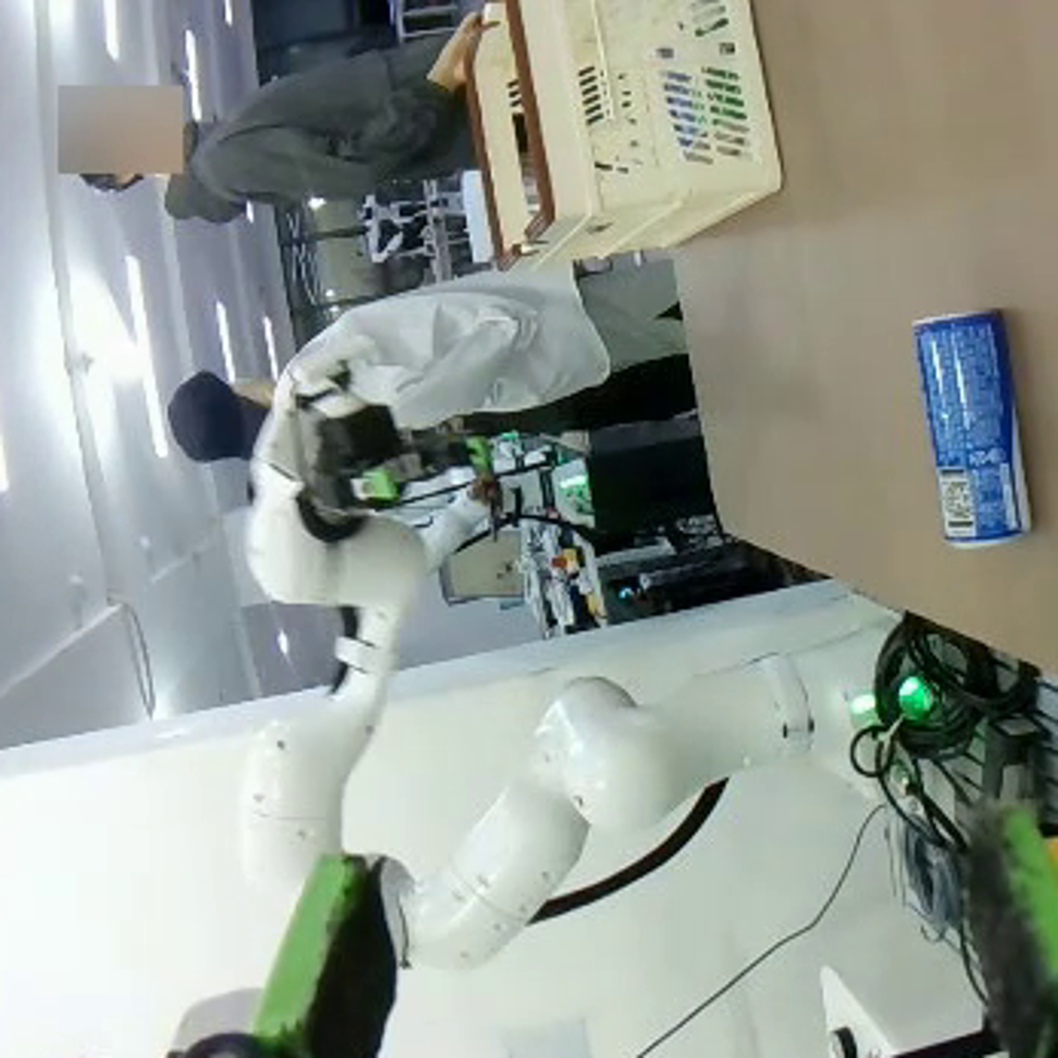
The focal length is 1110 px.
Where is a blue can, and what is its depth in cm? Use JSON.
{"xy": [968, 425], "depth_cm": 61.6}
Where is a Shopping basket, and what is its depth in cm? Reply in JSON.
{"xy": [635, 74], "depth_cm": 84.7}
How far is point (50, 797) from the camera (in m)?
1.67
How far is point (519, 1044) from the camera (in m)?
1.83
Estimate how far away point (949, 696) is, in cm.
102.5
